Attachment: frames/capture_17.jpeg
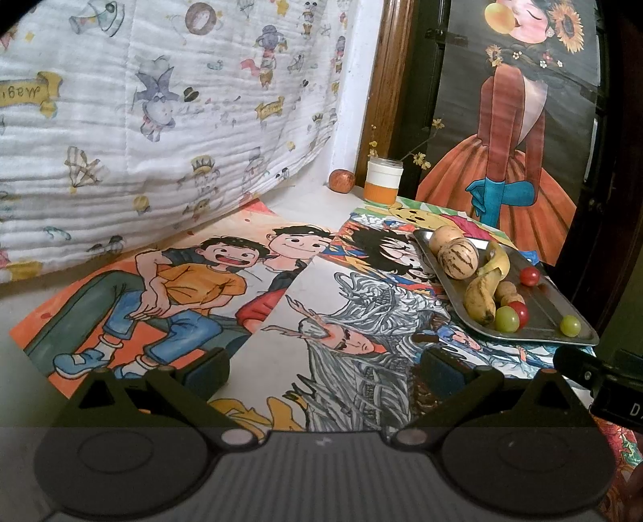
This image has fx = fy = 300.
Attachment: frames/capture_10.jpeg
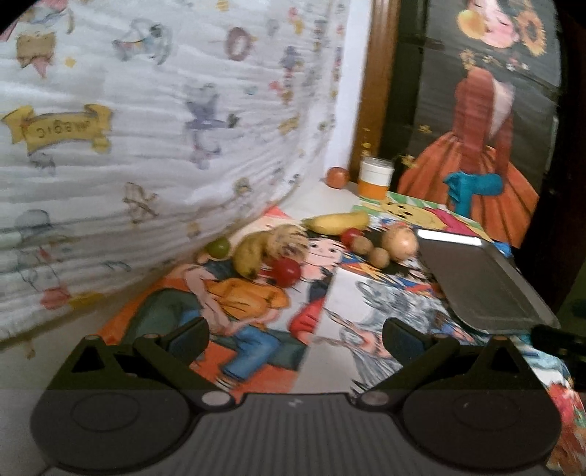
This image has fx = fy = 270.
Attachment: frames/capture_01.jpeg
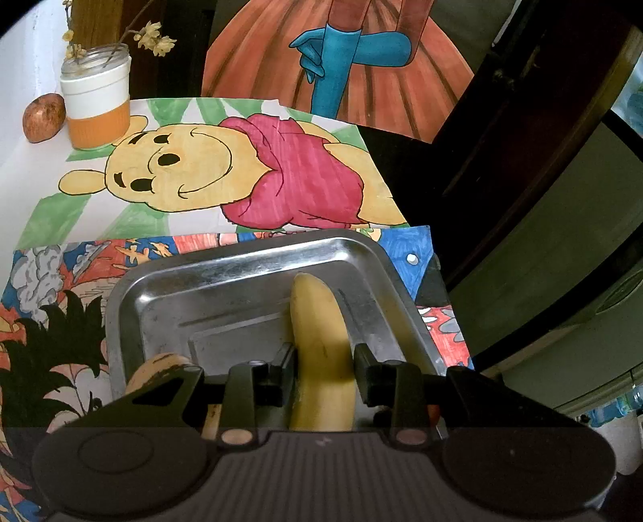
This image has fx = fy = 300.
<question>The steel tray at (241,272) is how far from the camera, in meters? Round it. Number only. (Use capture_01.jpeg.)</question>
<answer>0.20</answer>
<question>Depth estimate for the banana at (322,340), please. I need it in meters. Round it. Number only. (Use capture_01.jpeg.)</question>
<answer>0.16</answer>
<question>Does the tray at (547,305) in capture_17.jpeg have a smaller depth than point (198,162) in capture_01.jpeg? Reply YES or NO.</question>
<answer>NO.</answer>
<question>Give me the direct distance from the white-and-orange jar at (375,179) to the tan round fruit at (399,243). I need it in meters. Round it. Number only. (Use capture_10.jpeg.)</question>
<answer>0.34</answer>
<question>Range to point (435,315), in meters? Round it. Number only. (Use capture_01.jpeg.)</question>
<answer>0.23</answer>
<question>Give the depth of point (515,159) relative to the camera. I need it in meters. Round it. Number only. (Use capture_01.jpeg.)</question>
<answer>0.59</answer>
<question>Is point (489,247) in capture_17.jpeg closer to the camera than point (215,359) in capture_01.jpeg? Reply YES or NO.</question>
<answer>NO.</answer>
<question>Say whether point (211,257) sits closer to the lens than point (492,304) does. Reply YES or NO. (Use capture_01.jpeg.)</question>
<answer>YES.</answer>
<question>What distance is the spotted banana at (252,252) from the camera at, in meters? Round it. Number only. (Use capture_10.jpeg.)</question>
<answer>0.28</answer>
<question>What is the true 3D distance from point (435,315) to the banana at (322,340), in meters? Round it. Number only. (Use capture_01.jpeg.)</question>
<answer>0.12</answer>
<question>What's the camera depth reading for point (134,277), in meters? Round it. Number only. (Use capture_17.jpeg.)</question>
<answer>0.21</answer>
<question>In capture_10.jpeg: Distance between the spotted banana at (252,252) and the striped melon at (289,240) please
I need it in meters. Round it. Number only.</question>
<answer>0.04</answer>
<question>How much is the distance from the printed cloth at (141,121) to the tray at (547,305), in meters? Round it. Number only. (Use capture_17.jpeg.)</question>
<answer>0.48</answer>
